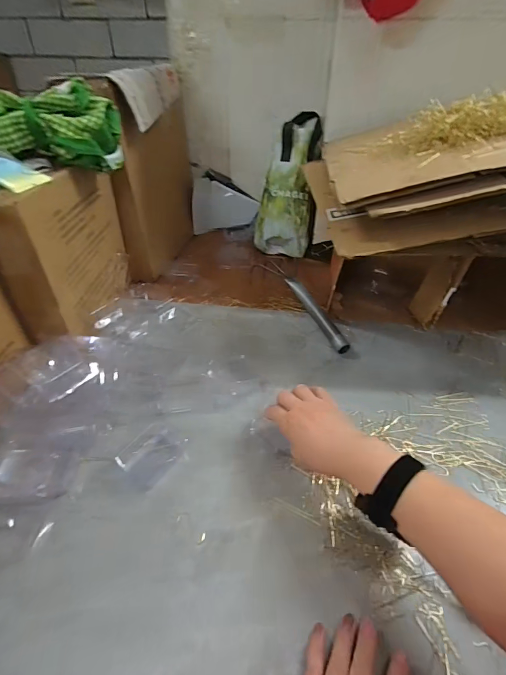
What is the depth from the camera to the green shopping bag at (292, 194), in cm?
87.7
